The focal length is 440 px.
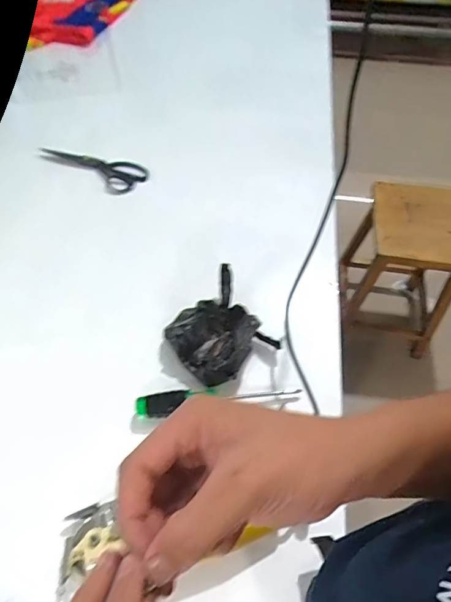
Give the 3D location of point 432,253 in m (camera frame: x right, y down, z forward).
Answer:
(0.556, -0.127, 1.184)

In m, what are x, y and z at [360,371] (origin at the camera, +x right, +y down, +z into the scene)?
(0.469, 0.246, 1.536)

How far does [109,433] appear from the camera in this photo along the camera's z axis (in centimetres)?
63.8

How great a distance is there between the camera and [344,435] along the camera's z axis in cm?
25.8

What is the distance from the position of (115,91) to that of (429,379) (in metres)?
1.362

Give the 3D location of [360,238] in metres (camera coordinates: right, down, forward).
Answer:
(0.487, -0.226, 1.591)

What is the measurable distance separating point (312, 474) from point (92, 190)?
2.488 ft

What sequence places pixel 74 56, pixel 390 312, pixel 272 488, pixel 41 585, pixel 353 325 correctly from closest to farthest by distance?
1. pixel 272 488
2. pixel 41 585
3. pixel 74 56
4. pixel 353 325
5. pixel 390 312

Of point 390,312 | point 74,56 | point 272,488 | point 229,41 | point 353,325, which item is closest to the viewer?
point 272,488

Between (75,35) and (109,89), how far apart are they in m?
0.188

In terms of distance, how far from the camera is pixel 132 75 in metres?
1.150

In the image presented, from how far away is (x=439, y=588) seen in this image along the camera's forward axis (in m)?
0.253

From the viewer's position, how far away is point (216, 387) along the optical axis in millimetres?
603

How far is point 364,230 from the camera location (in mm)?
1554

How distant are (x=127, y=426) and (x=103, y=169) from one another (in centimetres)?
51.3

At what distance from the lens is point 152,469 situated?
244mm

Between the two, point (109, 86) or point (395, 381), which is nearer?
point (109, 86)

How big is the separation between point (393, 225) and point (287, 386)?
771 millimetres

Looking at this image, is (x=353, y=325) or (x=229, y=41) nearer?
(x=229, y=41)

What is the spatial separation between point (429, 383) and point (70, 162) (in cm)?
136.8

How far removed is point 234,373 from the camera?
0.603 meters

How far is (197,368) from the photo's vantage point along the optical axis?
24.15 inches

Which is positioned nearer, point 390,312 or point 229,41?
point 229,41
